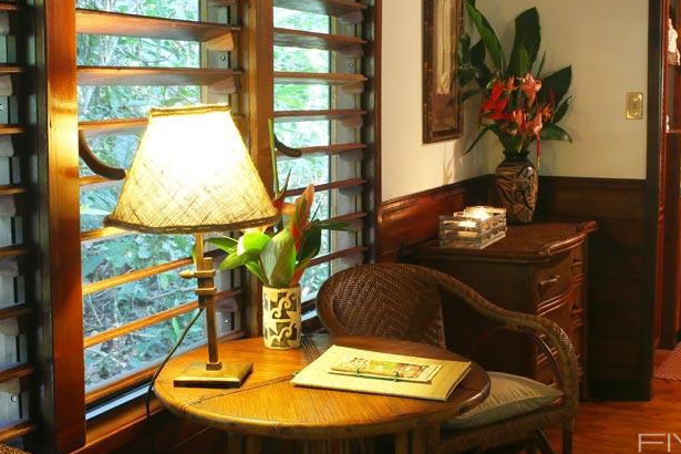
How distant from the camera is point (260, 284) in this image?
267cm

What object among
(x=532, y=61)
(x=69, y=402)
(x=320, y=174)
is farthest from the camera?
(x=532, y=61)

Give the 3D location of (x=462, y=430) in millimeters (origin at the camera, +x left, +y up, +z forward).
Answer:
(-311, -518, 2734)

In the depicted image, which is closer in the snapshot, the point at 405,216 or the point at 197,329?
the point at 197,329

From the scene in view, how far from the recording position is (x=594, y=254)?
4.54 metres

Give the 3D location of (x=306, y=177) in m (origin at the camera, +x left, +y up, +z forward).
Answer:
(0.10, 0.14, 3.05)

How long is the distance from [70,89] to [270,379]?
71cm

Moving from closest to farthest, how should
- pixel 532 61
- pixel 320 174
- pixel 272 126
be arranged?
pixel 272 126 < pixel 320 174 < pixel 532 61

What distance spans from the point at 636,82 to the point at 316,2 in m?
1.98

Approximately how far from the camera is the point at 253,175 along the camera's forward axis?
212 centimetres

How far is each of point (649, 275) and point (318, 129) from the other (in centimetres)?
191

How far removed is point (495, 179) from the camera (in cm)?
429

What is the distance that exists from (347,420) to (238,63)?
1012mm

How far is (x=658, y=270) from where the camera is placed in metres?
4.89

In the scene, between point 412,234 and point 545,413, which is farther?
point 412,234

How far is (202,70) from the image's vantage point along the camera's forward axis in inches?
95.3

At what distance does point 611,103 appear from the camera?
4.46 meters

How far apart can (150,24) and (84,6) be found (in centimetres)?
14

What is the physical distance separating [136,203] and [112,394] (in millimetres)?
481

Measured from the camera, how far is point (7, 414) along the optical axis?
2013mm

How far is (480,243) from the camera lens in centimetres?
370

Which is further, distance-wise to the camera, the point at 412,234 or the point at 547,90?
the point at 547,90

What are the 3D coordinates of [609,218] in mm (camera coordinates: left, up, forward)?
(-1142, 35, 4503)
